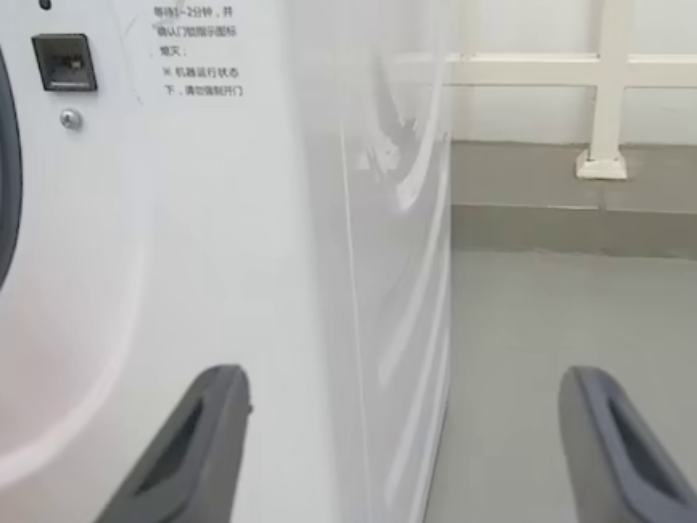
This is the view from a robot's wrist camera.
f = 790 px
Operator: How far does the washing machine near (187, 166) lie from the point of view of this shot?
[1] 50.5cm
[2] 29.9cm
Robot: [2] 29.9cm
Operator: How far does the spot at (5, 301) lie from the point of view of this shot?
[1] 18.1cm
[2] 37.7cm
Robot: [2] 37.7cm
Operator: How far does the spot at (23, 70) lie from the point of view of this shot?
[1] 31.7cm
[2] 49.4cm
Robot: [1] 31.7cm
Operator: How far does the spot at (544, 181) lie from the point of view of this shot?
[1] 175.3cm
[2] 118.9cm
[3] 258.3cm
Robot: [2] 118.9cm
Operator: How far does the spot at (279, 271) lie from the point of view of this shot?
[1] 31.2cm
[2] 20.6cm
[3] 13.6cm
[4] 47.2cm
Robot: [1] 31.2cm
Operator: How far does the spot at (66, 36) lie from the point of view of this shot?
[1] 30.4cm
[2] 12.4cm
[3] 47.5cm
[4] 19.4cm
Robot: [1] 30.4cm
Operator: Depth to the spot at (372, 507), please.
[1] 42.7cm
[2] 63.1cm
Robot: [1] 42.7cm
